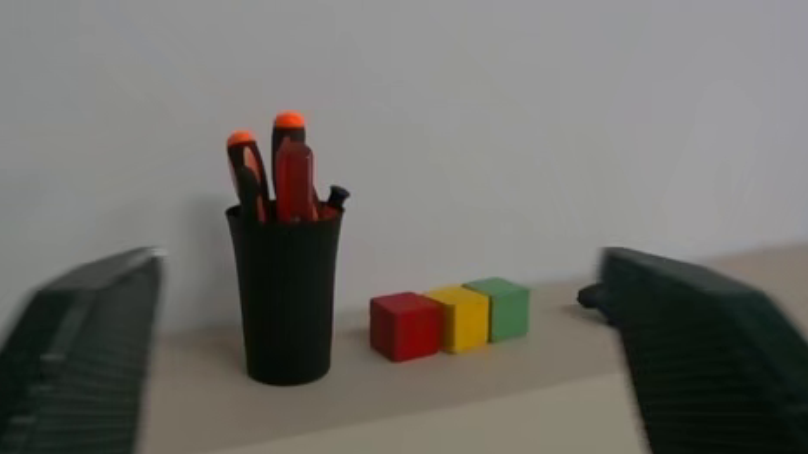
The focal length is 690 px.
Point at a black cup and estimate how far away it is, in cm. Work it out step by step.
Location: (273, 319)
Edge pixels: (241, 294), (333, 301)
Apparent size = √((333 - 241)² + (301 - 294)²) = 92 px
Real size ≈ 6.3 cm
Distance from the camera = focal length × real size / apparent size = 690 × 6.3 / 92 = 47.2 cm
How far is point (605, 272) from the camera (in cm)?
9.9
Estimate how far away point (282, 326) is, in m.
0.462
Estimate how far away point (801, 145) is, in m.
0.786
